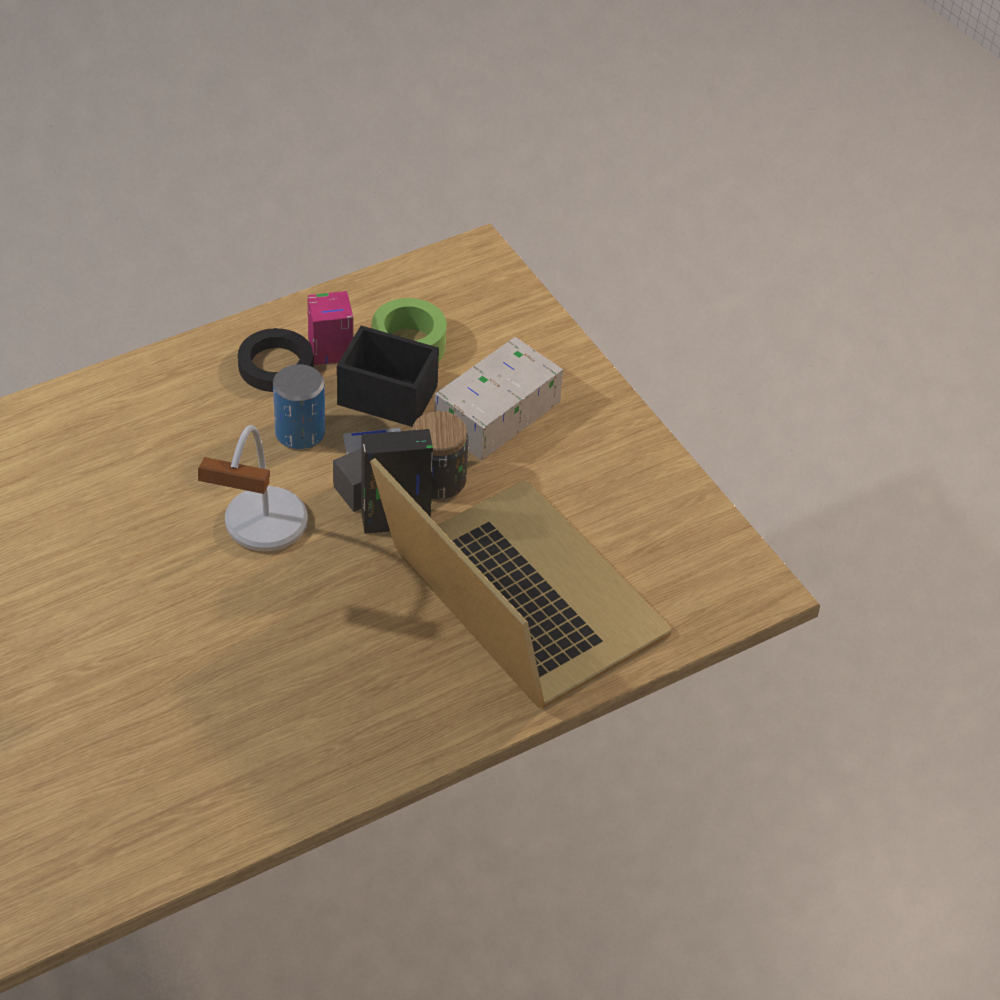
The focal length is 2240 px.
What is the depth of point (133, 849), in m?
2.82
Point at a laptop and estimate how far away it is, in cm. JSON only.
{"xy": [534, 577], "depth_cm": 313.3}
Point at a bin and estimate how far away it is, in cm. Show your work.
Pixel: (387, 376)
Edge pixels: (339, 362), (434, 389)
Span in the image = sqrt((434 - 339)^2 + (389 - 362)^2) = 99 px
Real span: about 14.8 cm
Distance from the camera = focal length * real span / span in the image = 2240 * 14.8 / 99 = 334.9 cm
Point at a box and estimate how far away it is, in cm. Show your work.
Pixel: (502, 395)
Edge pixels: (478, 363), (526, 426)
Span in the image = sqrt((526 - 478)^2 + (426 - 363)^2) = 79 px
Real span: about 11.7 cm
Distance from the camera = focal length * real span / span in the image = 2240 * 11.7 / 79 = 331.7 cm
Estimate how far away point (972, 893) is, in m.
3.91
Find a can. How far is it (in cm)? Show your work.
Pixel: (299, 406)
Edge pixels: (299, 364), (299, 448)
Span in the image = 448 - 364 = 84 px
Real span: about 12.4 cm
Distance from the camera = focal length * real span / span in the image = 2240 * 12.4 / 84 = 330.7 cm
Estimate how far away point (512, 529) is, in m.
3.19
